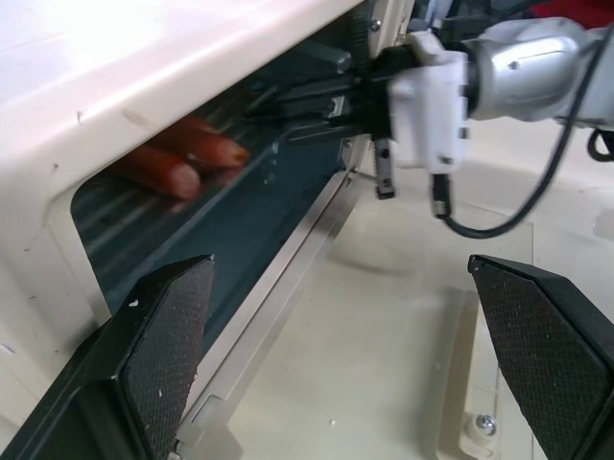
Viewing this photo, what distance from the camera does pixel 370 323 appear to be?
251 mm

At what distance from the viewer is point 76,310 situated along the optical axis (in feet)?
0.23

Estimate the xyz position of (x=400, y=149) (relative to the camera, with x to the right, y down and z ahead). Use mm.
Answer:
(45, -39, 182)

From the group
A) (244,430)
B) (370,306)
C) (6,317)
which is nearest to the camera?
(6,317)

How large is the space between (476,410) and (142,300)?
0.21m

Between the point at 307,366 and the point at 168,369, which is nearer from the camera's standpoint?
the point at 168,369

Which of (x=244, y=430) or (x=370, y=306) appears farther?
(x=370, y=306)

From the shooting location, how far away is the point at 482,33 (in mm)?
218

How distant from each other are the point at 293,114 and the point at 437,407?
0.616 feet

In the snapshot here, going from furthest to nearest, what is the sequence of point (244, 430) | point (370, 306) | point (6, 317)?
point (370, 306) > point (244, 430) > point (6, 317)

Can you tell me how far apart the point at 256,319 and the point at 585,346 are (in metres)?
0.17

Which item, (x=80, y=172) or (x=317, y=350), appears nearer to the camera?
(x=80, y=172)

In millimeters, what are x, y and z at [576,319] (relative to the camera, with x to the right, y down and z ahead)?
(47, 16, 66)

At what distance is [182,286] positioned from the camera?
3.20 inches

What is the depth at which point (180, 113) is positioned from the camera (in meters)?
0.08

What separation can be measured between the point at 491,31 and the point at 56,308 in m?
0.25

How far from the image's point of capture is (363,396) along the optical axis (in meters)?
0.22

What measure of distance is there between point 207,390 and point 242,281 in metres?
0.07

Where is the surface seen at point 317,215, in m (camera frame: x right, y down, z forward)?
(0.007, -0.012, 0.274)

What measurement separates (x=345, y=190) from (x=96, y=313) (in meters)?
0.24

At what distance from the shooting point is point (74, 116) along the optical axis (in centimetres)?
6.5

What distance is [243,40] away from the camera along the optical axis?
9.5 centimetres

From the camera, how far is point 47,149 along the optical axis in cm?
6.0
